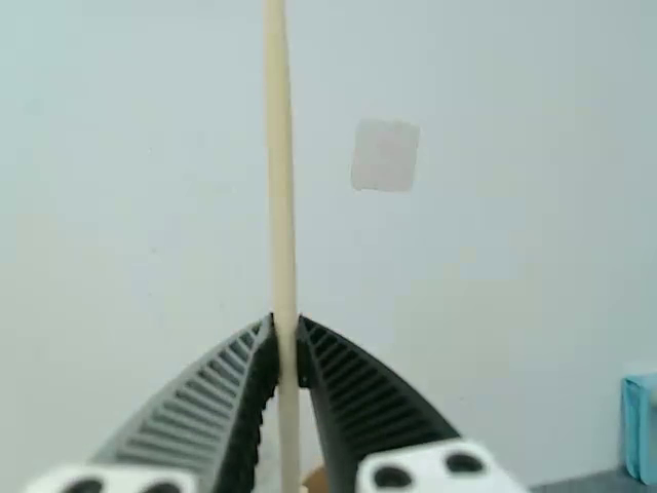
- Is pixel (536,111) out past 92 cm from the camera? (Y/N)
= N.
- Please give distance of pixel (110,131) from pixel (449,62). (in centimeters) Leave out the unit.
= 27.5
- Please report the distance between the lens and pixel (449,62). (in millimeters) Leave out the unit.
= 393
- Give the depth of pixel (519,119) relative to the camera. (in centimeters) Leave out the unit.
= 42.2
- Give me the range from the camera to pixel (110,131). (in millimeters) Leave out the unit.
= 330
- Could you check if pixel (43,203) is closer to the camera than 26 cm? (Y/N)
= N.
